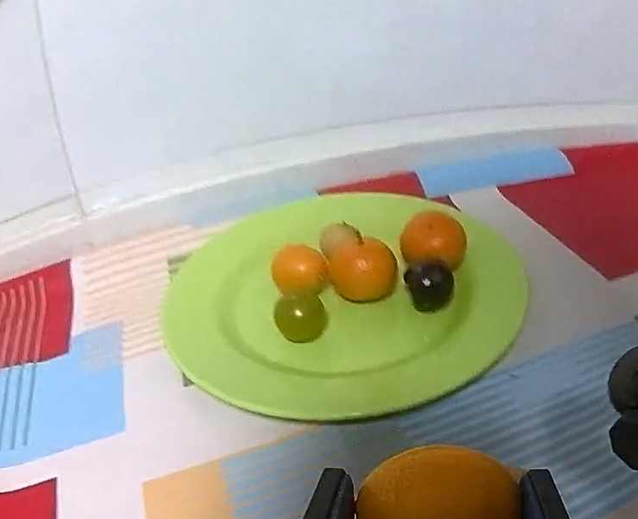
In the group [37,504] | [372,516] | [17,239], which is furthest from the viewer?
[17,239]

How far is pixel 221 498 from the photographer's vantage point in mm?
216

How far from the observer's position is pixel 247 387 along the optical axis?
0.25 meters

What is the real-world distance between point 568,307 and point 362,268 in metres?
0.13

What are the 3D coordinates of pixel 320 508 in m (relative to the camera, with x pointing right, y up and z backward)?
(-0.001, -0.049, -0.096)

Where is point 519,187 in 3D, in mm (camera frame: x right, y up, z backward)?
(172, 67, -437)

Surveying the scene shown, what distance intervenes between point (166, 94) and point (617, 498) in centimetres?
38.7

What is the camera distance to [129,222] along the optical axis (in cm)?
40.0

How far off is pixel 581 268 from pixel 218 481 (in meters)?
0.27

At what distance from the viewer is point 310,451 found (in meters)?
0.23

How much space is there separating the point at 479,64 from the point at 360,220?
186mm

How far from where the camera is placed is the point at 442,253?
314 mm

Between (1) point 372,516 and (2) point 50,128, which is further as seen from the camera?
(2) point 50,128

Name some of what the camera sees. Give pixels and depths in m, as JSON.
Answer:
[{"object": "green fruit", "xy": [298, 317], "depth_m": 0.282}, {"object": "colourful patchwork mat", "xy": [613, 214], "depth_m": 0.392}, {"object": "green plate", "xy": [476, 334], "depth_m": 0.265}, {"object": "dark plum", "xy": [429, 287], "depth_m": 0.291}]

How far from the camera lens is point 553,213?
0.40 metres

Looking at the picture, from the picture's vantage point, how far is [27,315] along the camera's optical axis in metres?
0.35

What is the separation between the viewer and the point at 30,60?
327mm

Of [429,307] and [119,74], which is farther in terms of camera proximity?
[119,74]
